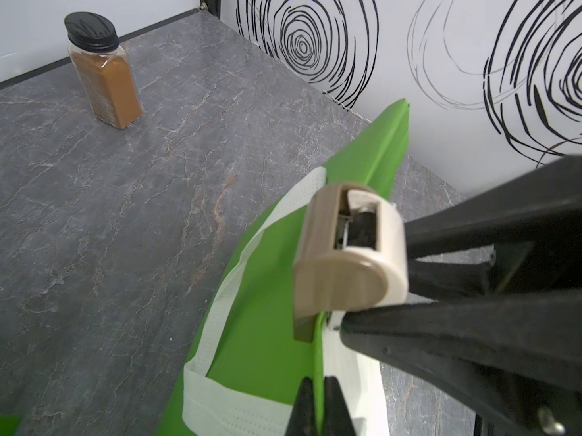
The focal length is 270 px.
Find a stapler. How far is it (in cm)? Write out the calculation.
Location: (347, 263)
Edges: (350, 182), (350, 310)
Apparent size = 310 - 182 = 128 px
Real size: about 3.5 cm
Depth = focal length * real size / apparent size = 270 * 3.5 / 128 = 7.4 cm
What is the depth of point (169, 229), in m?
0.316
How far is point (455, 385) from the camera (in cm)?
8.8
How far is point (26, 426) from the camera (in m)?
0.211
